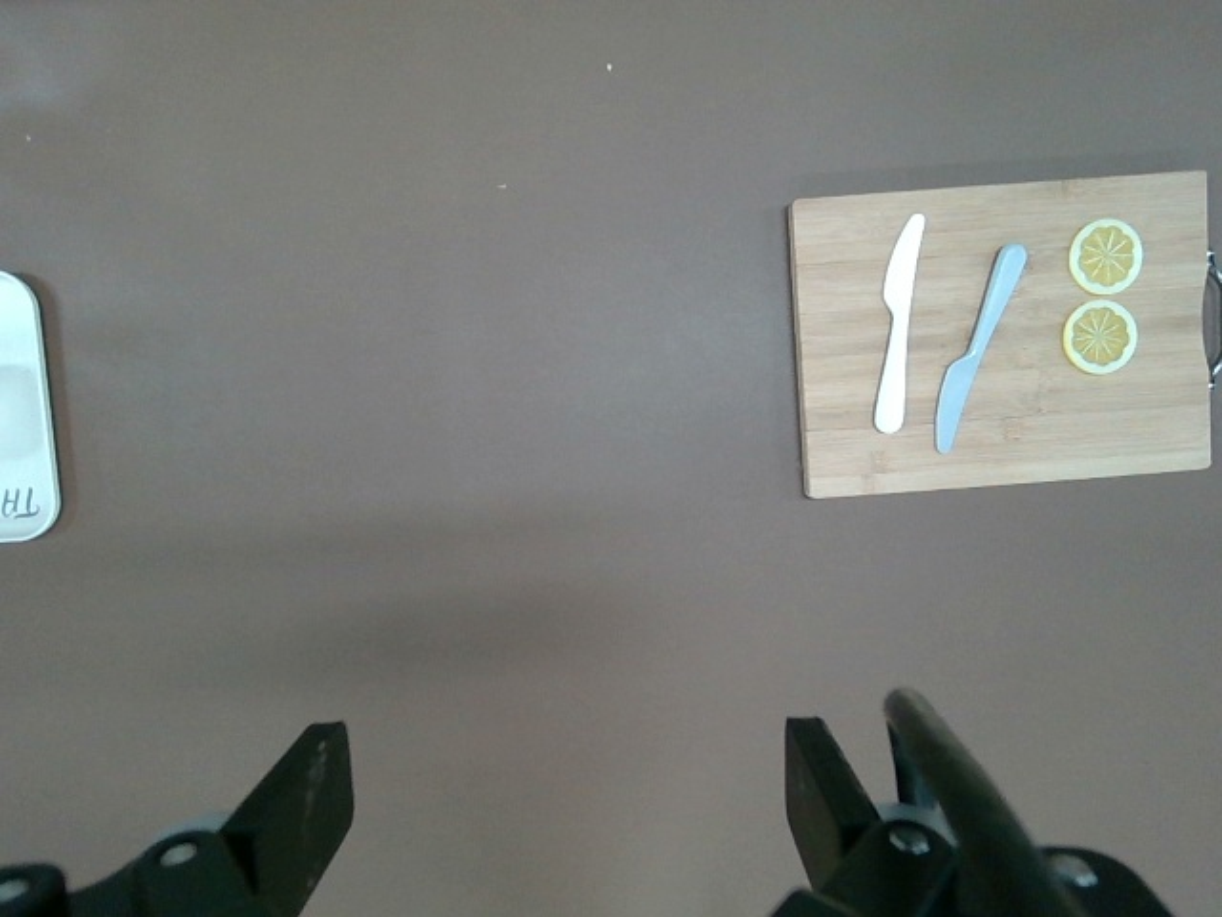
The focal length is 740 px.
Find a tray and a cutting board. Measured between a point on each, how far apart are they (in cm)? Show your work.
Tray: at (25, 411), depth ≈ 60.2 cm
Cutting board: at (841, 438), depth ≈ 59.6 cm
Offset across the image ≈ 66.8 cm
Depth offset = 60.2 - 59.6 = 0.6 cm
Total distance = √(offset across the image² + depth offset²) = √(66.8² + 0.6²) = 66.8 cm
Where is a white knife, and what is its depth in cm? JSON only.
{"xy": [898, 319], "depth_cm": 58.9}
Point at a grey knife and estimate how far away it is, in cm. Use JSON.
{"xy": [978, 346], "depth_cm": 59.1}
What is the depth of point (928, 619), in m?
0.616
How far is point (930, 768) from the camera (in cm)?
11.5
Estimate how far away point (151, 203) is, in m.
0.593
